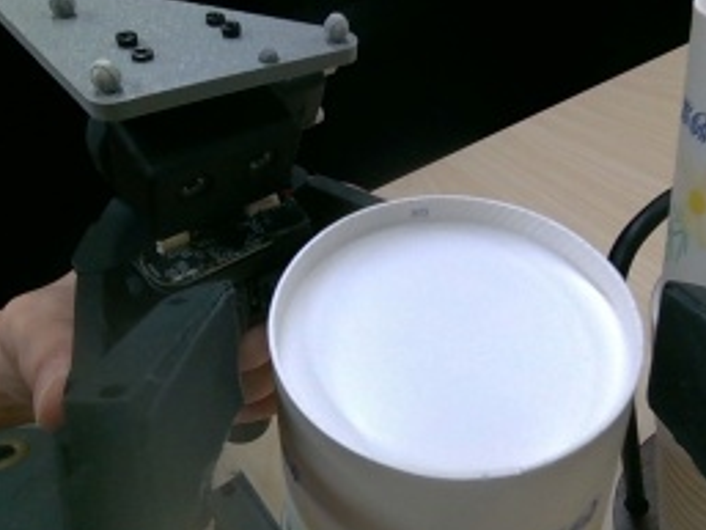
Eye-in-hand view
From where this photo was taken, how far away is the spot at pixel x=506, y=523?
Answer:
around 7.2cm
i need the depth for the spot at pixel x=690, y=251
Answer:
around 12.7cm
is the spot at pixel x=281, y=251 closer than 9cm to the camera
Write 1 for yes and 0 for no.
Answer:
0
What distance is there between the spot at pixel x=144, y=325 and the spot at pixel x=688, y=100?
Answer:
around 11.4cm
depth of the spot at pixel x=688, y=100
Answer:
around 12.1cm
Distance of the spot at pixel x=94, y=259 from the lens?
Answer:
around 16.1cm
